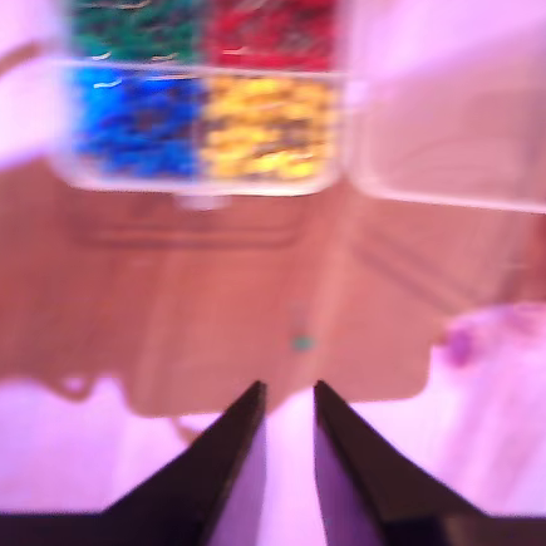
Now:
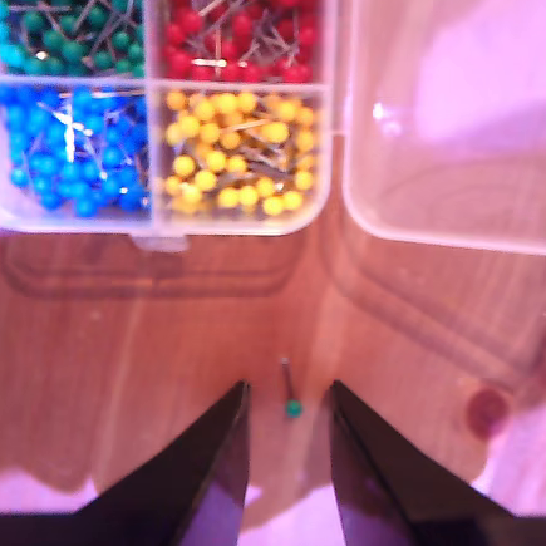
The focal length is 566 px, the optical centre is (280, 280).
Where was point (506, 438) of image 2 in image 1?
[474, 368]
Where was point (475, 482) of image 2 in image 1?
[448, 405]
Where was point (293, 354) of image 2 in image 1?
[302, 298]
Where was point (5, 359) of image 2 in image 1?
[63, 300]
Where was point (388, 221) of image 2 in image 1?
[383, 187]
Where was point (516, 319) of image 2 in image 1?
[484, 269]
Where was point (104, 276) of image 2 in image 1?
[149, 230]
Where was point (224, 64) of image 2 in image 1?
[258, 54]
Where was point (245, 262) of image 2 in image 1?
[266, 220]
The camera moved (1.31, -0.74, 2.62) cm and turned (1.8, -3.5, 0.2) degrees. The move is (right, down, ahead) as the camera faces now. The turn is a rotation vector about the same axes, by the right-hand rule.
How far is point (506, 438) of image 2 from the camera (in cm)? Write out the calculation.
Match in image 1: (474, 368)
Lens distortion: small
Corrected for the turn = (474, 368) rotated by (-1.8, 3.5, -0.2) degrees = (515, 388)
Parallax in y = 388 - 438 = -50 px
Pixels from centre = 388 - 280 = 108 px
Depth = (focal length × move down - pixels from centre × move ahead) / parallax = (566 × (-0.74) - 108 × 2.62) / (-50) = (-418.84 - 282.96) / (-50) = -701.8 / (-50) = 14.0 cm
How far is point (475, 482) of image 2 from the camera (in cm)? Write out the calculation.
Match in image 1: (448, 405)
Lens distortion: small
Corrected for the turn = (448, 405) rotated by (-1.8, 3.5, -0.2) degrees = (488, 426)
Parallax in y = 426 - 482 = -56 px
Pixels from centre = 426 - 280 = 146 px
Depth = (focal length × move down - pixels from centre × move ahead) / parallax = (566 × (-0.74) - 146 × 2.62) / (-56) = (-418.84 - 382.52) / (-56) = -801.36 / (-56) = 14.3 cm
